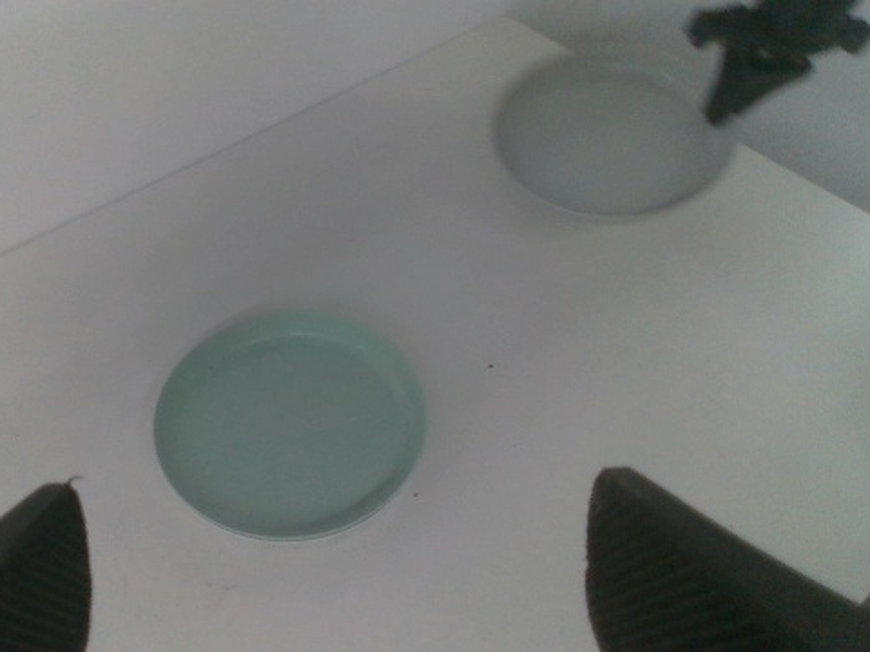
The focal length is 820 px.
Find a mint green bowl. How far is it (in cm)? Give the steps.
Position in the image: (292, 419)
Endpoints: (154, 425), (425, 425)
Size in pixels = 425 - 154 = 271 px
Real size ~ 18.6 cm
Distance = focal length * real size / size in pixels = 820 * 18.6 / 271 = 56.3 cm
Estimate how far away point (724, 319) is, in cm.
61.8
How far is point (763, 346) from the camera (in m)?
0.60
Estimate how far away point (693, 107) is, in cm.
77.3
